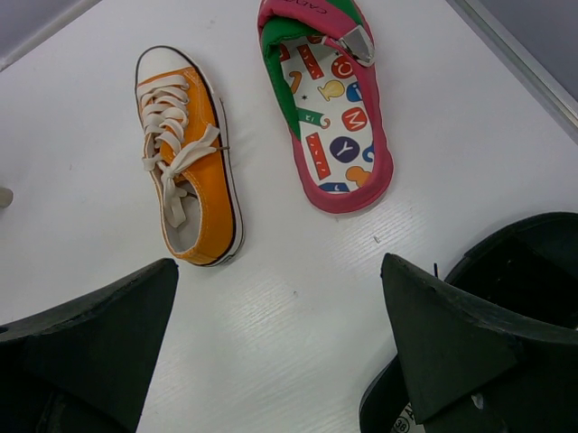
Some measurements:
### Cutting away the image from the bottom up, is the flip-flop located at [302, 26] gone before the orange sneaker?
No

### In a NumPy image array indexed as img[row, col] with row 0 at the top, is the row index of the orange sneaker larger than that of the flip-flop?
Yes

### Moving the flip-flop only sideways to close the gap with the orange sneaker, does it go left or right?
Left

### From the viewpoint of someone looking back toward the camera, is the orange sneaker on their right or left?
Right

